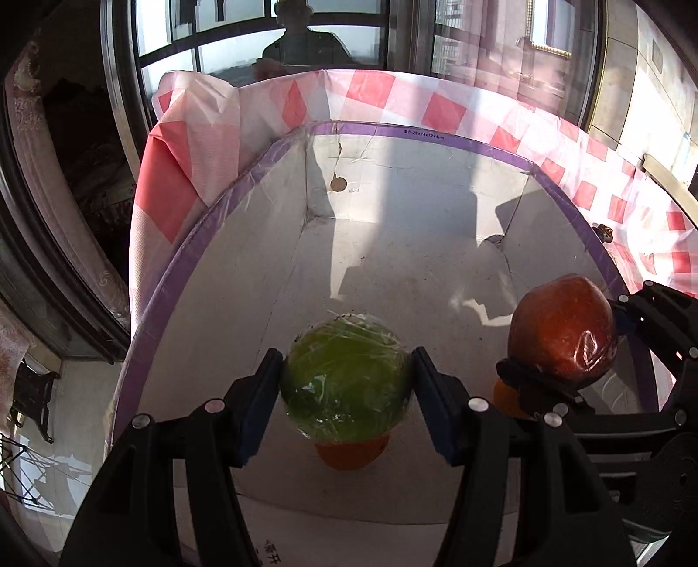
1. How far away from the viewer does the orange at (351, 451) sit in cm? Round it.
13 cm
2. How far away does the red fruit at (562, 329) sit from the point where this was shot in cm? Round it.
9 cm
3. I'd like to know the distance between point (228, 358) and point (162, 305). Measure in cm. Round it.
7 cm
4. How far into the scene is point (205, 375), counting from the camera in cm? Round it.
13 cm
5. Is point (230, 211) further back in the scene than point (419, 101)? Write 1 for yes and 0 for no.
0
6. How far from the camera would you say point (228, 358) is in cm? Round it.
16 cm
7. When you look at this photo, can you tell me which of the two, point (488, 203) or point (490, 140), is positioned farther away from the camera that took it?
point (490, 140)
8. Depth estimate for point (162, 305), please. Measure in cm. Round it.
10 cm
